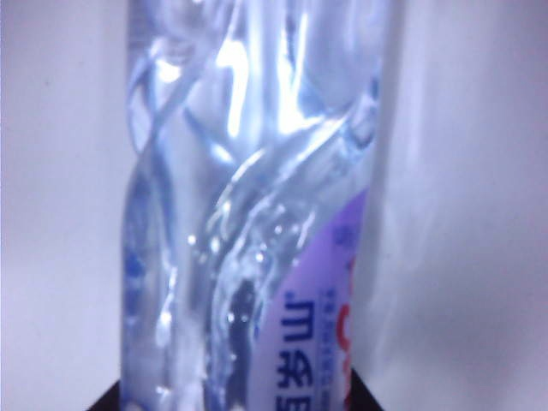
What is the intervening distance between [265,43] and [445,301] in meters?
0.089

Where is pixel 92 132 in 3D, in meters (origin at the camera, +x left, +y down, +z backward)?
(0.064, -0.025, -0.136)

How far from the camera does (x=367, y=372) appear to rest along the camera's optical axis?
4.76 inches

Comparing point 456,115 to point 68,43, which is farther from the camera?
point 68,43

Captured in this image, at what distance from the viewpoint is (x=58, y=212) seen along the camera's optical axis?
14.1 centimetres

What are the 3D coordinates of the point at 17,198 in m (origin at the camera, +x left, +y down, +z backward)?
(0.097, -0.002, -0.145)

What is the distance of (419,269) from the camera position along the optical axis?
11.5 centimetres

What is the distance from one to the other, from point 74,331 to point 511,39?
6.68 inches

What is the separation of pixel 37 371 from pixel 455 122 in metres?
0.172

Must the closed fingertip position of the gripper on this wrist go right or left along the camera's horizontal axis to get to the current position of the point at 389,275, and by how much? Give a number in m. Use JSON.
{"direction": "right", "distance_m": 0.042}

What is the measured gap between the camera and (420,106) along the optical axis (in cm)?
11.1

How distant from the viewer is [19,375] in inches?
5.99

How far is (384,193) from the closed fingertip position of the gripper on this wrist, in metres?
0.060

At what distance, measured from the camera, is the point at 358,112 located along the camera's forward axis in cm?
10.4

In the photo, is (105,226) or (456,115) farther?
(105,226)

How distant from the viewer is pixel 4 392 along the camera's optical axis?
6.09 inches

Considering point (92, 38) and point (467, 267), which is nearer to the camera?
point (467, 267)

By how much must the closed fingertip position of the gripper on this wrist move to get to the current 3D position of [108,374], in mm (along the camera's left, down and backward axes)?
(53, 25, -47)

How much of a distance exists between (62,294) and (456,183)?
139 millimetres

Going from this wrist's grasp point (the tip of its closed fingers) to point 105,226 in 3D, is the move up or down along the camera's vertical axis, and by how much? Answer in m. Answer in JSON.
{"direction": "up", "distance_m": 0.029}

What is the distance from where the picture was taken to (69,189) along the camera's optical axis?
14.0 centimetres

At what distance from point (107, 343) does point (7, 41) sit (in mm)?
115

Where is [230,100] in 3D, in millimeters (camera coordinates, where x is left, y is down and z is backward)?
(13, -29, -108)

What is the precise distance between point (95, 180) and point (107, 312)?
4.7 centimetres

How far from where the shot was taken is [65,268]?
143 millimetres
